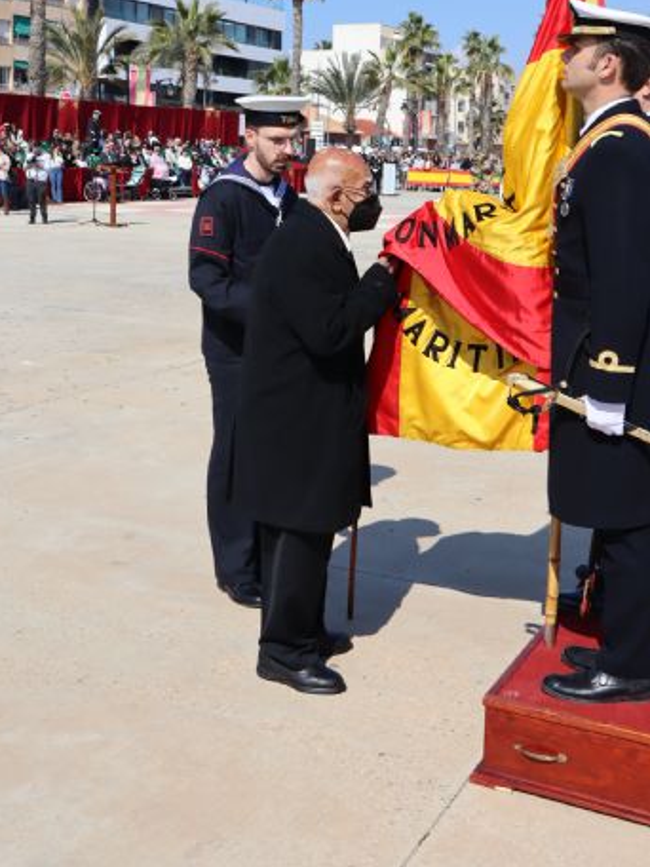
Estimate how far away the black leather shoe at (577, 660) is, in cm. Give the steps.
Edge pixels: (561, 657), (599, 657)
True span across the line of sight ≈ 11.0 cm
Span in pixels = 599 - 561 = 38 px
Focal length ≈ 1160 px
Distance = focal length × true span / span in pixels = 1160 × 11.0 / 38 = 335.8 cm
